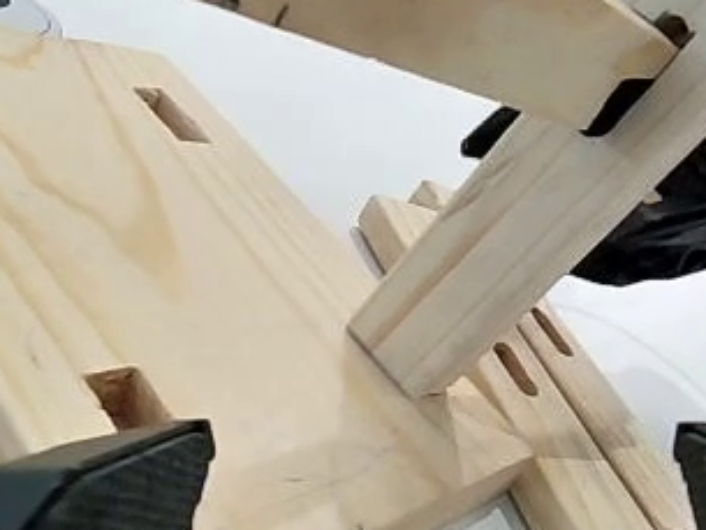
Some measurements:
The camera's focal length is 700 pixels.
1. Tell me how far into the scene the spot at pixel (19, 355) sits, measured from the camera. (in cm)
16.8 centimeters
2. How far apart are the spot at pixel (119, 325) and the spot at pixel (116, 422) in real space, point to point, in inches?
1.0 inches
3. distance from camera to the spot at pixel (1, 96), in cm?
25.0 centimeters
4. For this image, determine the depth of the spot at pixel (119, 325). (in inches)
7.4 inches
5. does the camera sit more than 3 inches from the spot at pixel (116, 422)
yes
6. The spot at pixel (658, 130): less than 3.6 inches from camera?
no
